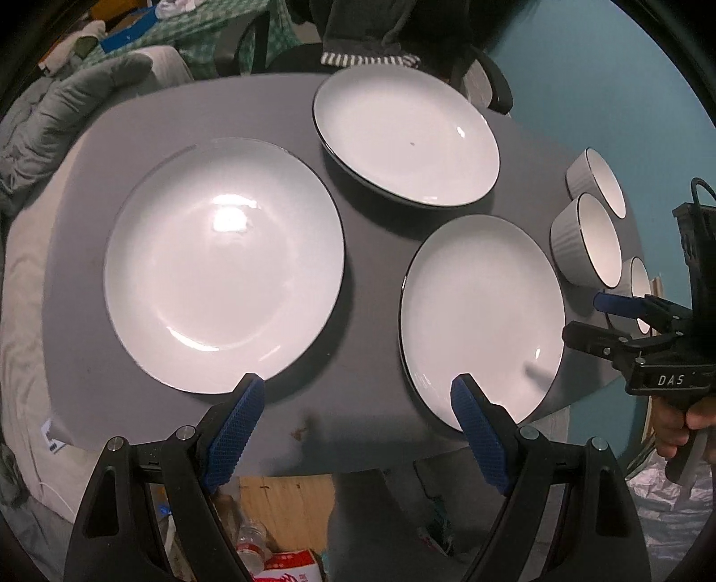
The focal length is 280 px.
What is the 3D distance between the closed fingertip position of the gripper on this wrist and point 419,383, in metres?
0.082

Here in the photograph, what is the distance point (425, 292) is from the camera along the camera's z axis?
0.212 metres

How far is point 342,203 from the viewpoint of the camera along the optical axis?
0.218 meters

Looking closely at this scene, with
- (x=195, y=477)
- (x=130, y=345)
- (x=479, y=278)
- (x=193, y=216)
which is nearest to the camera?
(x=195, y=477)

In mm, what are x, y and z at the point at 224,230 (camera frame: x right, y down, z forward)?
(-106, -56, 194)

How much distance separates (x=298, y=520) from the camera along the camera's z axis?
0.792m

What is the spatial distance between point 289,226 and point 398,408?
0.163m

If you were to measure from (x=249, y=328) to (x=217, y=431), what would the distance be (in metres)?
0.124

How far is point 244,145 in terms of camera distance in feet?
0.580

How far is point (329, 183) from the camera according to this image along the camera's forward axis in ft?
0.713

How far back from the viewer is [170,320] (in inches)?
7.06

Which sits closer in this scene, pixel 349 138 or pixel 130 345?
pixel 130 345

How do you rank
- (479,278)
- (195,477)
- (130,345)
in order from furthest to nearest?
(479,278) > (130,345) > (195,477)

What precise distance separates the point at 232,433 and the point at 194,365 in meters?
0.119

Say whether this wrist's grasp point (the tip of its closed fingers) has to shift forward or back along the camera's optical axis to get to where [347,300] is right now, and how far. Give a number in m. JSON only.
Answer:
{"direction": "forward", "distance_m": 0.080}

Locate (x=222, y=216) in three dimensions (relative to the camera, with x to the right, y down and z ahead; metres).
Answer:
(-0.110, -0.068, 0.194)

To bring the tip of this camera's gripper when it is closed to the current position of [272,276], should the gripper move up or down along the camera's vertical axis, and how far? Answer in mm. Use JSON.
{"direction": "up", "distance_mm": 54}

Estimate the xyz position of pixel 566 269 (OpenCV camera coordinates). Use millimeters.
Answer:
(222, -35, 237)

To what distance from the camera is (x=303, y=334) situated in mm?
183

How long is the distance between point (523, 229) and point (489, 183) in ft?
0.229

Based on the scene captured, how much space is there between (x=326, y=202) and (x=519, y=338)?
8.17 inches

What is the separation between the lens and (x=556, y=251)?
0.243 m

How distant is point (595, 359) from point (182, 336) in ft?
1.442

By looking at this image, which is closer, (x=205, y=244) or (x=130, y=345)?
(x=130, y=345)

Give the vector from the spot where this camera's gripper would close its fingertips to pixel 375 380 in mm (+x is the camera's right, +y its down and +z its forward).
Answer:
(12, 25, 76)

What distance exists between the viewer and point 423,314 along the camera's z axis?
21.2 cm

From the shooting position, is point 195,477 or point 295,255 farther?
point 295,255
